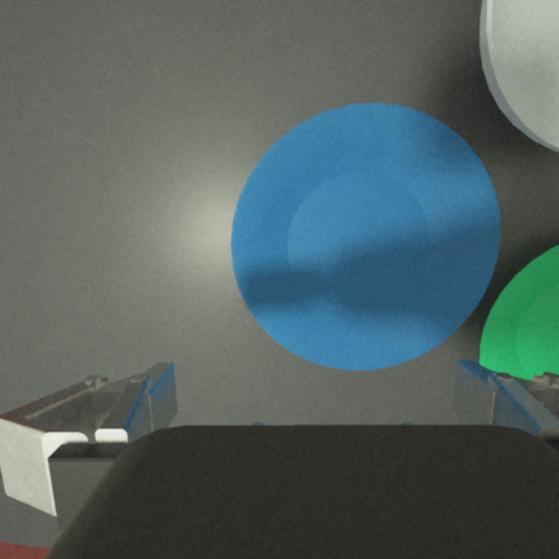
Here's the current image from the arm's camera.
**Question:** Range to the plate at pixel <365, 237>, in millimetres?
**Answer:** 273 millimetres

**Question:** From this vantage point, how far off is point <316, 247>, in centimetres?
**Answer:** 27.6 centimetres

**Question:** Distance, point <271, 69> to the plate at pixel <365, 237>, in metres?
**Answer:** 0.151 metres

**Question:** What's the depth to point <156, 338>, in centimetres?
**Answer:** 30.3 centimetres

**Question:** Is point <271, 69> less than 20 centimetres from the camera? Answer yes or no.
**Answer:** no

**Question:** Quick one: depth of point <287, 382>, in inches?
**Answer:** 12.2 inches

